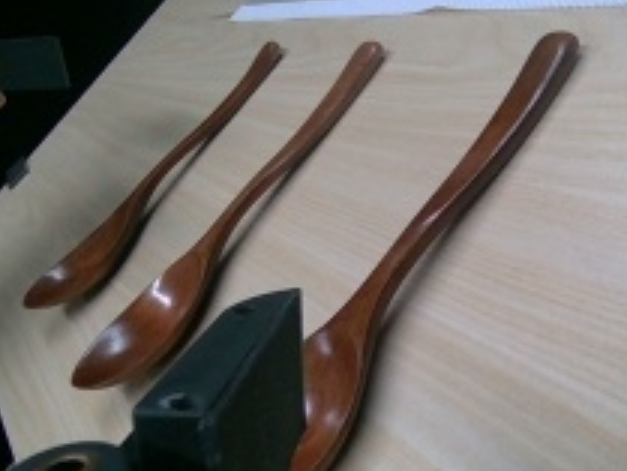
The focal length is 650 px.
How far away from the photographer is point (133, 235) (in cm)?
35.7

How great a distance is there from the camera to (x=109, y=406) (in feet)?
0.883

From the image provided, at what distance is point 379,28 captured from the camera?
0.310 m

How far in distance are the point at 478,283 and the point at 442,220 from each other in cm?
2.4

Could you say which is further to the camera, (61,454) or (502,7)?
(502,7)

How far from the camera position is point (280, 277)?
24.2cm

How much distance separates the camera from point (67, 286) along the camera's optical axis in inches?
13.40

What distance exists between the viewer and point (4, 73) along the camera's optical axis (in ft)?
1.191

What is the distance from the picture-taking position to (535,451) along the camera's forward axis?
0.435 feet

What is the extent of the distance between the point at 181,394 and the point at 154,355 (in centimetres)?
18.5

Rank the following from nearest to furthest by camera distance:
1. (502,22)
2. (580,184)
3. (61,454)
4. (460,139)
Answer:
(61,454) < (580,184) < (460,139) < (502,22)

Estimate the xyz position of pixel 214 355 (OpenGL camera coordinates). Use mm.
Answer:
(-12, -15, -82)

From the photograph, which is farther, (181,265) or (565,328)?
(181,265)

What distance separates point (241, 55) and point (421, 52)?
0.168 metres

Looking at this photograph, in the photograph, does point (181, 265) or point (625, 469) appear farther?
point (181, 265)

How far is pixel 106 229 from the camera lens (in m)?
0.355

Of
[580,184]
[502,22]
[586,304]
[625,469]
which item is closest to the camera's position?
[625,469]

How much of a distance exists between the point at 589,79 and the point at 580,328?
3.44 inches

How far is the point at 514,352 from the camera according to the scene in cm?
15.2

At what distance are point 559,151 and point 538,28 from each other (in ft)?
0.213

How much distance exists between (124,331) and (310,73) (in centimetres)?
15.1

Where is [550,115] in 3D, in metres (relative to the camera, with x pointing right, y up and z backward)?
(0.073, 0.037, -0.194)

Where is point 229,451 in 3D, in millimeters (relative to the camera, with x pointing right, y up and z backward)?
(-9, -23, -71)
